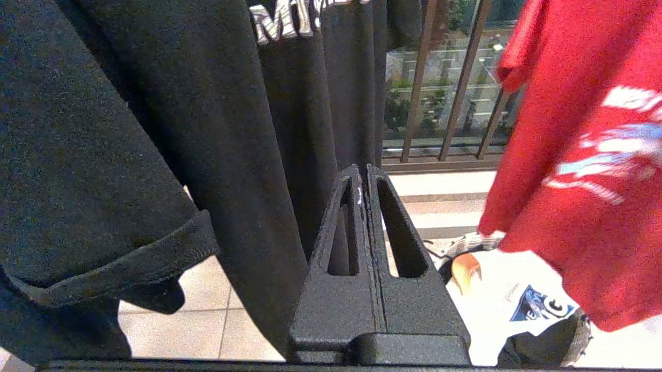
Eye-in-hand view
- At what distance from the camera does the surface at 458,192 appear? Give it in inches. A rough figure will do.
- around 44 in
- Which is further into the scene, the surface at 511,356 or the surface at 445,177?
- the surface at 445,177
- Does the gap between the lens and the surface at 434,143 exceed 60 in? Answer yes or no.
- no
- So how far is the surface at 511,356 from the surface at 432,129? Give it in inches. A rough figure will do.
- around 27 in
